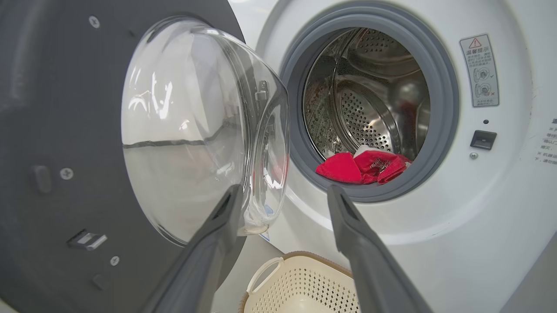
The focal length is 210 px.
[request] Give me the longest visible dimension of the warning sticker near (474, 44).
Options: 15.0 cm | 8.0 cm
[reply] 8.0 cm
